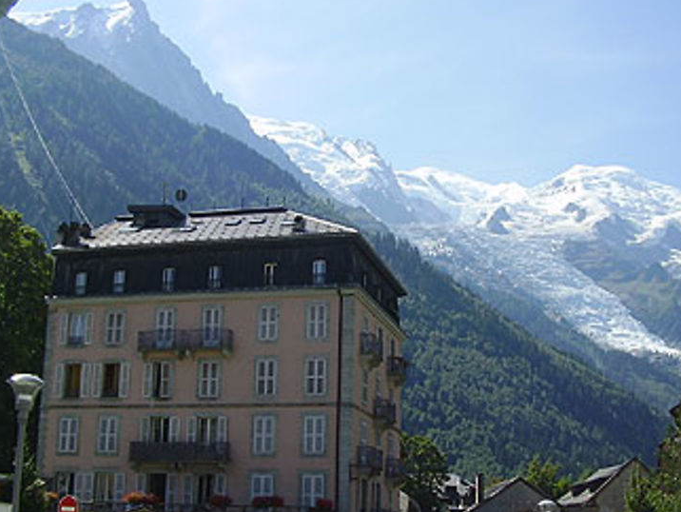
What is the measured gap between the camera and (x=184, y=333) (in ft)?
168

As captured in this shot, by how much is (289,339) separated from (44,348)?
40.0ft

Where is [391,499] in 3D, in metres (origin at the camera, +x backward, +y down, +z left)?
(-56.08, 12.08, -2.53)

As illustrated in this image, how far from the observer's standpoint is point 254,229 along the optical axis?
52.3m

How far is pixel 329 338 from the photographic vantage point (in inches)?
1966

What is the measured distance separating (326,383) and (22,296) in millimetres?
14697

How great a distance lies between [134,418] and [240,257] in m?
8.74

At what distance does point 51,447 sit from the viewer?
52.2 meters

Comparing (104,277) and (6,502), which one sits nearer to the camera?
(6,502)

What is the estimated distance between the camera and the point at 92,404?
52.2 metres

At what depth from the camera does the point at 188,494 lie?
4987 cm

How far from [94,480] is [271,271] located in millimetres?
12333

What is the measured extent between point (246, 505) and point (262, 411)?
414 centimetres

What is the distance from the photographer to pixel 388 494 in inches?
2185

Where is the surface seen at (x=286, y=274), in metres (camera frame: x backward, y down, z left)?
(-50.90, 0.84, 2.42)

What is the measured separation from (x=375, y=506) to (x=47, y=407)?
1595cm

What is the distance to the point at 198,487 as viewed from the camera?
50179mm

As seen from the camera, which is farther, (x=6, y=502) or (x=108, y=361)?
(x=108, y=361)

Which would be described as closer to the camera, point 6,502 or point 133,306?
point 6,502

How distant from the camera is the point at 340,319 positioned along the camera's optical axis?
50.0 meters

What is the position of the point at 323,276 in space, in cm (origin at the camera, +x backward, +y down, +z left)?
(-5035, 91, 74)
